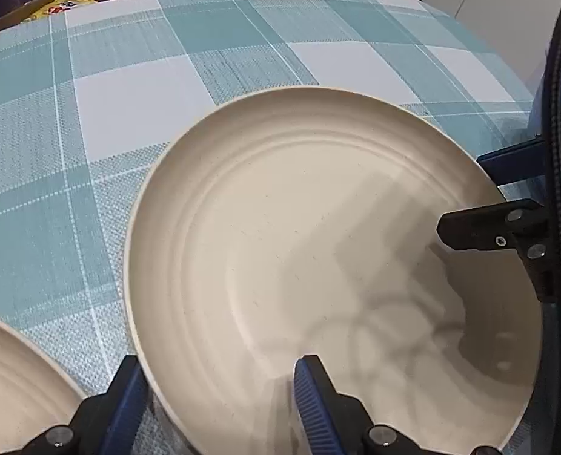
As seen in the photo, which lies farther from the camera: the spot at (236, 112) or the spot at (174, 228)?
spot at (236, 112)
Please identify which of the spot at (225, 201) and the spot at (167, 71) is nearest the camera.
spot at (225, 201)
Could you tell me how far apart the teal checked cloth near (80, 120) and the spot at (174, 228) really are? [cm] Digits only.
9.6
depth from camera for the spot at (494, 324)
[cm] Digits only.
16.3
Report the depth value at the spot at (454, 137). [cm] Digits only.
24.4
